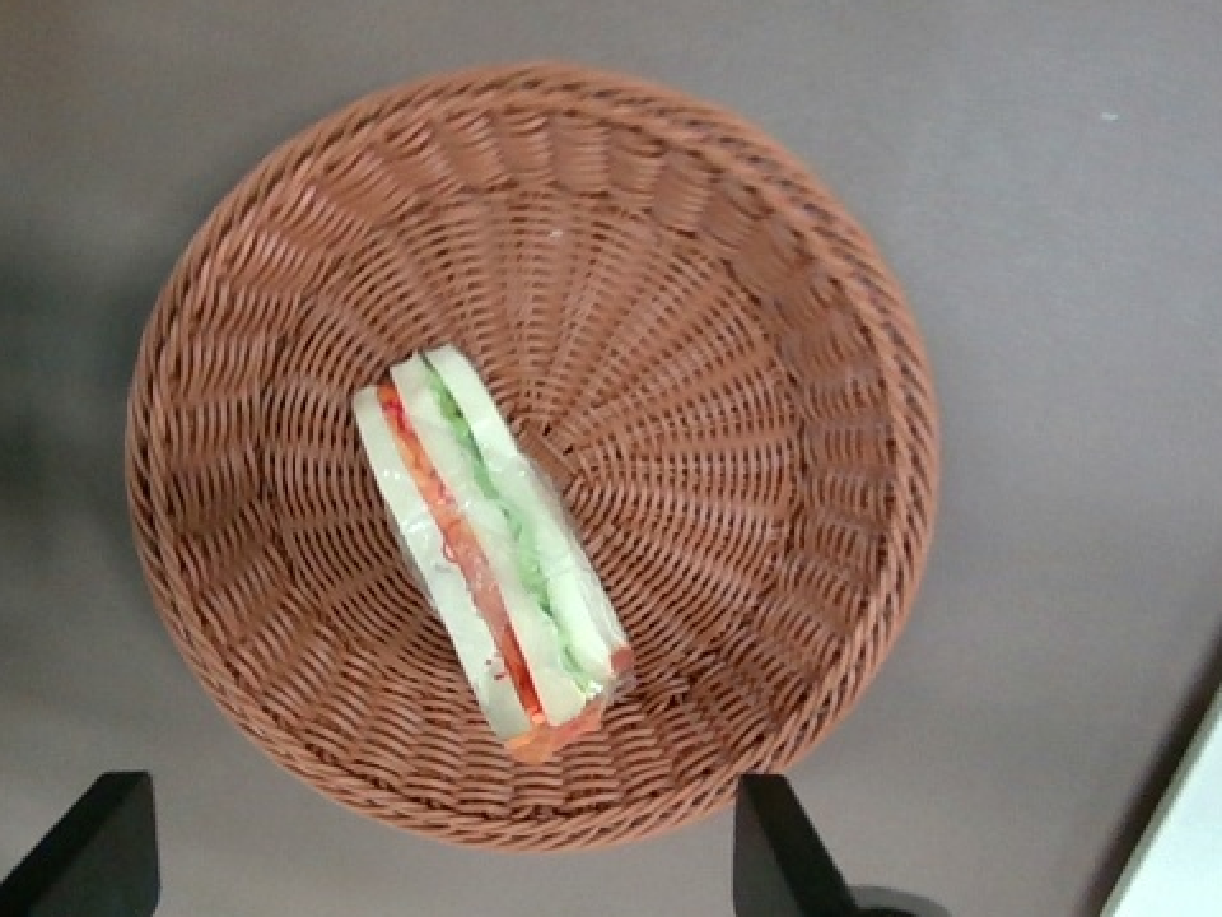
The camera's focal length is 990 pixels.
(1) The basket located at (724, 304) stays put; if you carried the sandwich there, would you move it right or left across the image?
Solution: right
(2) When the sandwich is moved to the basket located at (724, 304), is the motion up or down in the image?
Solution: up
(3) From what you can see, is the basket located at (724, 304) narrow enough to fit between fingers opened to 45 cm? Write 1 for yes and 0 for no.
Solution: 1
